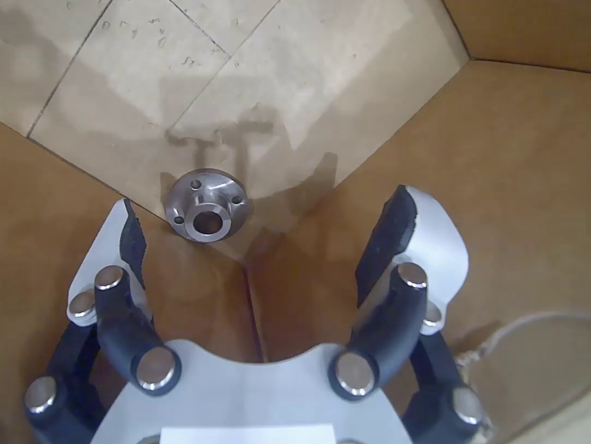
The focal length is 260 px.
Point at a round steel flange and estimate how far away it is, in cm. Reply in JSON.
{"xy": [206, 207], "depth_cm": 20.1}
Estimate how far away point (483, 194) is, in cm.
14.2
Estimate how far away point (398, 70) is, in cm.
19.2
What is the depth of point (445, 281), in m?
0.080
